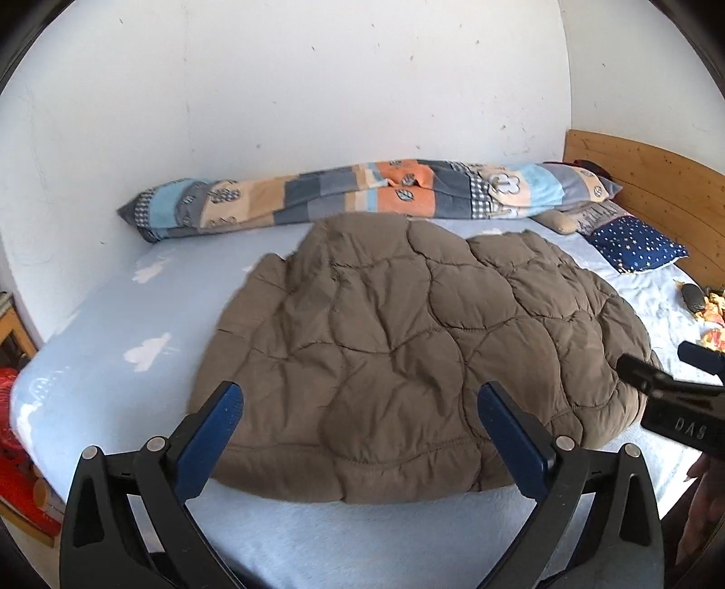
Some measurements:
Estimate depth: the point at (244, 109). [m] about 0.846 m
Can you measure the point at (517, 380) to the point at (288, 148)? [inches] about 43.7 in
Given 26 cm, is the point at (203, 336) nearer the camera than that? no
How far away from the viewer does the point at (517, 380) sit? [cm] about 16.7 cm
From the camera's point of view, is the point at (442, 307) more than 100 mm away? yes
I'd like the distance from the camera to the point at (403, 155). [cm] about 100.8 cm
